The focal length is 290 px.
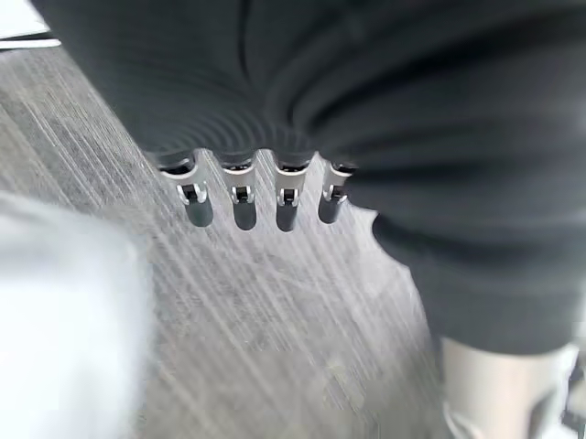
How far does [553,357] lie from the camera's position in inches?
2.44

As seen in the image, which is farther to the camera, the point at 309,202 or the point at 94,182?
the point at 309,202

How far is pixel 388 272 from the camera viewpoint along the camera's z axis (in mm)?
1064

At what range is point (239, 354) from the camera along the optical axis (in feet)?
2.25

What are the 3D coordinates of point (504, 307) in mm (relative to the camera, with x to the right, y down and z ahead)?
(43, 15, 61)

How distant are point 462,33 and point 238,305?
69.3 cm

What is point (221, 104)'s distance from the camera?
68mm

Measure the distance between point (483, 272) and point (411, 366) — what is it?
1273 mm

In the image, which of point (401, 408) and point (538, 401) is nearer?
point (538, 401)

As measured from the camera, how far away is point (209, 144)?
88 millimetres

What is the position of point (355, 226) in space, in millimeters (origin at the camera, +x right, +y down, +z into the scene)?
(188, -31, 950)

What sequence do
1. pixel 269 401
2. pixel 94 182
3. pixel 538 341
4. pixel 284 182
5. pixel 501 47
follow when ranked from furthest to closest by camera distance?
1. pixel 269 401
2. pixel 94 182
3. pixel 284 182
4. pixel 538 341
5. pixel 501 47

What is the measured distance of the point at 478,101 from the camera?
45 millimetres

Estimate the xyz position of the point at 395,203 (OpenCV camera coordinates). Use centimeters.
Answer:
(2.2, -0.7, 6.5)

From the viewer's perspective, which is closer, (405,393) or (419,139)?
(419,139)

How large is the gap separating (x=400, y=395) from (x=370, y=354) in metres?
0.26

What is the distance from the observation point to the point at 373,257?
100.5 cm

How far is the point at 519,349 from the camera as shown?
0.211 feet

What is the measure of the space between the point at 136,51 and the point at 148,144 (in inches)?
1.52

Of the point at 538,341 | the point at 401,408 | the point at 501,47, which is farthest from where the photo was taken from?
the point at 401,408

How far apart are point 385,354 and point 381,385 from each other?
0.11 metres

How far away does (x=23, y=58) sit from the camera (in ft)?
1.53

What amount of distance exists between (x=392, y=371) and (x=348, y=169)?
1139mm
